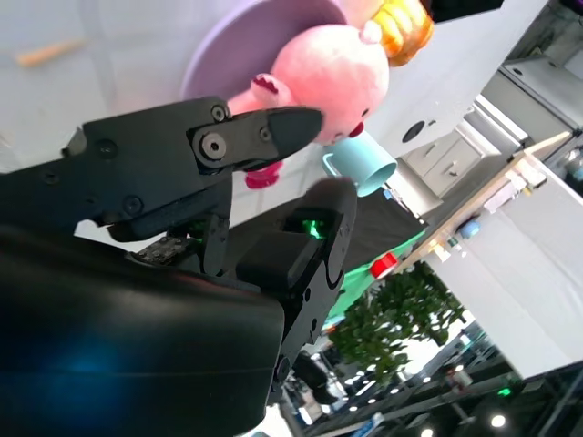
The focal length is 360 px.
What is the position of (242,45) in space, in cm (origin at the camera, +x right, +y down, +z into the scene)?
(-4.6, -15.8, 32.1)

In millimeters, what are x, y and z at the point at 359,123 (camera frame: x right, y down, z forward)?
(63, -94, 345)

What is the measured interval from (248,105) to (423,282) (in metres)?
3.866

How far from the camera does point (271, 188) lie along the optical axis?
58.1cm

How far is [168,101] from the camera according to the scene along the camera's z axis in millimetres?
330

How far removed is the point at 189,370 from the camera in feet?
0.213

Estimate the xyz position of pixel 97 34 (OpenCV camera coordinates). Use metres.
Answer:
(-0.139, -0.133, 0.251)

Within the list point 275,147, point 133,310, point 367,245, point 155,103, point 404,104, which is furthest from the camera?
point 367,245

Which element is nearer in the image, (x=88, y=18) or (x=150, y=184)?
(x=150, y=184)

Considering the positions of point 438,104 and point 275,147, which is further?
point 438,104

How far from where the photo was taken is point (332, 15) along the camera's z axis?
12.64 inches

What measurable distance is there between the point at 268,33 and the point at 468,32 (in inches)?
14.92

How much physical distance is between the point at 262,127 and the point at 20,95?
250 millimetres

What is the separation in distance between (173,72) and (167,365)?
0.304 metres

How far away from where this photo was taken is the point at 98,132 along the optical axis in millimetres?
68

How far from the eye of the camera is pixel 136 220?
77 millimetres

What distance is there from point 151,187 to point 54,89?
253mm

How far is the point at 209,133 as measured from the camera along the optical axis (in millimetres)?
84

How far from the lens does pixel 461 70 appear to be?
2.051 feet

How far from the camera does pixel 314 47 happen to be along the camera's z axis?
30.2cm

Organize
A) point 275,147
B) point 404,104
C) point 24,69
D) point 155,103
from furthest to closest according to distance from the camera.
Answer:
point 404,104
point 155,103
point 24,69
point 275,147

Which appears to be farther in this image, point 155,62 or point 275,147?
point 155,62
